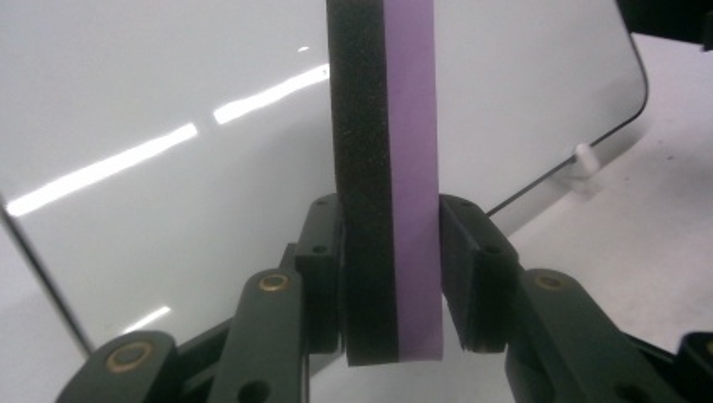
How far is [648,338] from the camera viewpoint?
18.3 cm

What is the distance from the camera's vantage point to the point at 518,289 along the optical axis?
0.067 meters

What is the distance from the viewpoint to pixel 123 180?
15.3 centimetres

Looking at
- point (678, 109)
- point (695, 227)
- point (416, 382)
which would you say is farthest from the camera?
point (678, 109)

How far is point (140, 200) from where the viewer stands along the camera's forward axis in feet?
0.506

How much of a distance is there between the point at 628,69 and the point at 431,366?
0.269 m

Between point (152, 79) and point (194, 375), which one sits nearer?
point (194, 375)

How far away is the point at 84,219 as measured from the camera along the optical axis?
0.481 ft

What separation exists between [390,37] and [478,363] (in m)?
0.164

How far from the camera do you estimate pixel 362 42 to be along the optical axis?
8.4cm

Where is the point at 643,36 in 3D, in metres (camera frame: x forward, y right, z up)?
(0.437, 0.345, 0.200)

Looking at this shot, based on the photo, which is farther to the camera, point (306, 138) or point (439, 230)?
point (306, 138)

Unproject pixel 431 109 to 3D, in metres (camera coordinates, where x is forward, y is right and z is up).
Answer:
(0.085, 0.017, 0.021)

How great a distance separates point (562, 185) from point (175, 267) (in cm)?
25.8

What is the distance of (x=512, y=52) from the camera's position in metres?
0.237

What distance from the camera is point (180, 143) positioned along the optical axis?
0.162m

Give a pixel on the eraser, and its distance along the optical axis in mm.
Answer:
(396, 167), 85 mm

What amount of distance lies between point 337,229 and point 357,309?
0.069ft
